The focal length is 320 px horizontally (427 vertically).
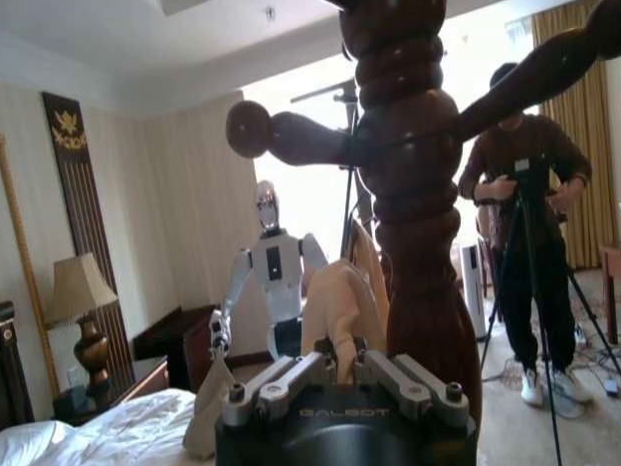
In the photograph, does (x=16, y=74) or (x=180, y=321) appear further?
(x=180, y=321)

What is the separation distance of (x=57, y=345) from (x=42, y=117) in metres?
1.277

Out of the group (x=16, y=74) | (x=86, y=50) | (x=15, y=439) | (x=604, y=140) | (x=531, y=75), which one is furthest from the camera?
(x=604, y=140)

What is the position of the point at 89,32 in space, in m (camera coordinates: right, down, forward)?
(-1.646, -1.117, 2.439)

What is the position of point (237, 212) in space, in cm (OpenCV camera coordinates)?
(-82.5, -17.1, 367.5)

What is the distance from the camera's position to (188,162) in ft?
12.053

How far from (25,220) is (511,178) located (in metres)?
3.162

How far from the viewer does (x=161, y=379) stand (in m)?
2.565

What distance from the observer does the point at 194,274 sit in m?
3.772

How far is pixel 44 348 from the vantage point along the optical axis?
7.320 feet

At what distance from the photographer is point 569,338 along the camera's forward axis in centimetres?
197.3

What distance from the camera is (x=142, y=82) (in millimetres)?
3435

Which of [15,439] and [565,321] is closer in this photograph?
[15,439]

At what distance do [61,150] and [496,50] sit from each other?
4.669 m

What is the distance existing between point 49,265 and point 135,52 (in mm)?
1490

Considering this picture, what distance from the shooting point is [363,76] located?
27.7cm

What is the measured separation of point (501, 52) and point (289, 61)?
8.828 ft

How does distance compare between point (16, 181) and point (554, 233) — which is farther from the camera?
point (16, 181)

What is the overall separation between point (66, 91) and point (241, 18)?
1.505 meters

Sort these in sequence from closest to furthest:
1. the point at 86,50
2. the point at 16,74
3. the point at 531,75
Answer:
the point at 531,75, the point at 16,74, the point at 86,50

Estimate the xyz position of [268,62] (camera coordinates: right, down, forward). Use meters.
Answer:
(-0.435, -1.315, 3.355)

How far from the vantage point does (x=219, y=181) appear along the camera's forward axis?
367.0cm

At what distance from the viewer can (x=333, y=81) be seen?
4474mm
